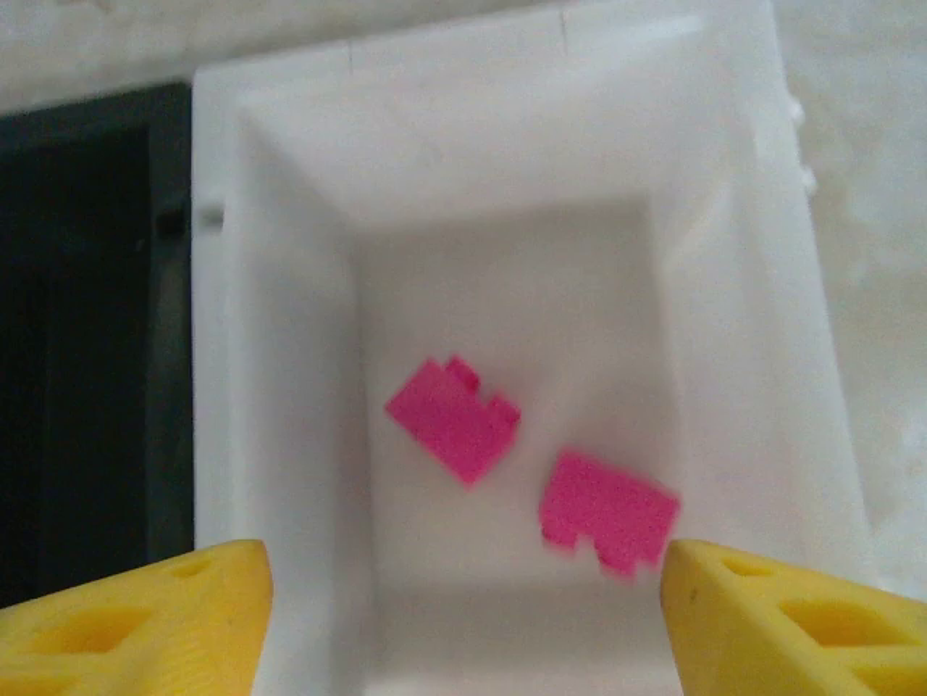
Which way and how far, horizontally and vertically, to line the fingers up with the black container seen at 94,173? A rough figure will do. Tell me briefly. Shift 93 millimetres to the left and 52 millimetres up.
Quick one: fingertip distance to the pink lego seen at 465,431? A rough figure will do. Tell me briefly. Something like 59 millimetres.
How far am I from the white container seen at 548,195, measured at the fingertips? A rough figure will do. Tell me briefly. The fingertips are 121 millimetres from the white container seen at 548,195.
How far forward is the black container seen at 94,173, measured from the fingertips along where the gripper points? A rough figure will do. Tell me briefly. Close to 80 millimetres.
